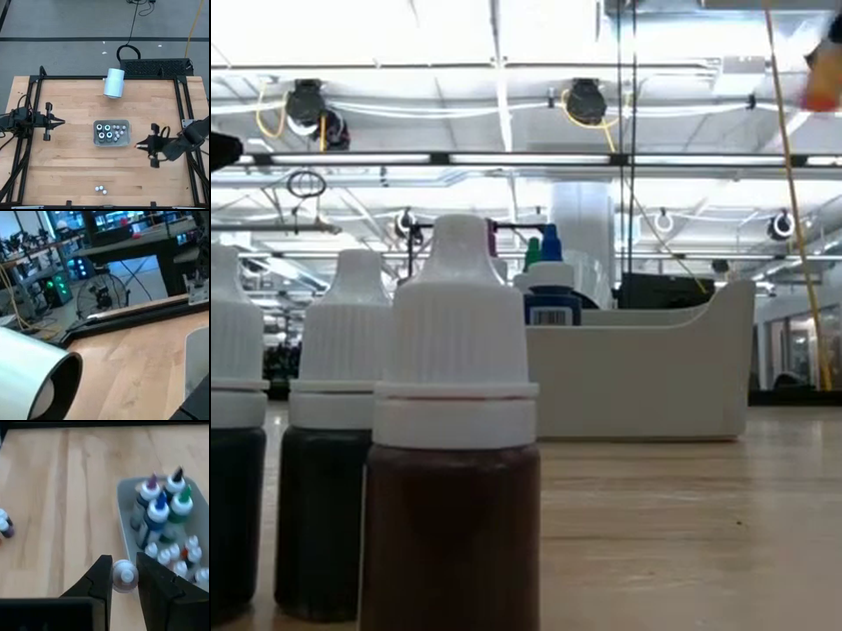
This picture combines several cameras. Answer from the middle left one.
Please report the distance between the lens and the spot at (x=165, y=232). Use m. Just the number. 1.238
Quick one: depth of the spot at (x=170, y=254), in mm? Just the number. 1172
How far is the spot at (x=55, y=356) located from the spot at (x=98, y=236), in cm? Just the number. 103.3
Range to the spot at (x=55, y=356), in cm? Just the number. 39.5
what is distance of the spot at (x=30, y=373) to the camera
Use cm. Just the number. 37.6
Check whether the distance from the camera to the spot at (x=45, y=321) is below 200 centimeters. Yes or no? No
